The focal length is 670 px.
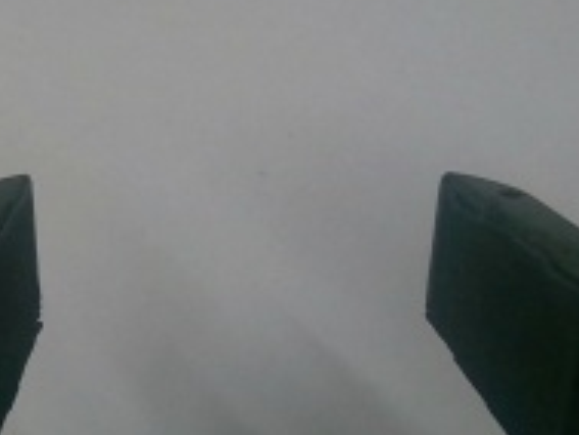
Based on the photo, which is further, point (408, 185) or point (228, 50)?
point (228, 50)

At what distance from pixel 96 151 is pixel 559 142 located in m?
0.11

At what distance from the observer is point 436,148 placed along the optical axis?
0.542ft

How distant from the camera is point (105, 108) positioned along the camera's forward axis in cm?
18.3

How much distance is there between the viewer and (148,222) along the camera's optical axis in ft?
0.53

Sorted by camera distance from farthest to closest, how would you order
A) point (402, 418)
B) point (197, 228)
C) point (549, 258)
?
point (197, 228) → point (402, 418) → point (549, 258)

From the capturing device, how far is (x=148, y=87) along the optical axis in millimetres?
185

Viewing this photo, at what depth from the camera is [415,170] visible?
0.16 metres

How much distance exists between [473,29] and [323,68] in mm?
41

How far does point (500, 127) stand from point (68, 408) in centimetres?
11.8

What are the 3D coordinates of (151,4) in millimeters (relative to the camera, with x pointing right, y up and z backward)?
(-44, 68, -205)

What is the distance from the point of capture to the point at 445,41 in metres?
0.18

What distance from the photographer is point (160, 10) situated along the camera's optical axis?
0.20m

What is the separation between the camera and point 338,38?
0.617 ft

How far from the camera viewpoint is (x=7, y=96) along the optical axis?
0.19m

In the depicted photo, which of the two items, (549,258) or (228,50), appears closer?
(549,258)

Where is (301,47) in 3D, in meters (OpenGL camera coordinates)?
(0.003, 0.048, -0.188)

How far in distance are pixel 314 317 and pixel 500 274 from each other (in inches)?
2.44

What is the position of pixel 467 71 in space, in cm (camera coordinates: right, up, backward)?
(4.4, 3.7, -17.7)

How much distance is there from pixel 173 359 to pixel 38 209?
0.187 ft

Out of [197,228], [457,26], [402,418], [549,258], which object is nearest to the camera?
[549,258]

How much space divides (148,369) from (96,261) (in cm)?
3.1

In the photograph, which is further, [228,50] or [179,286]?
[228,50]
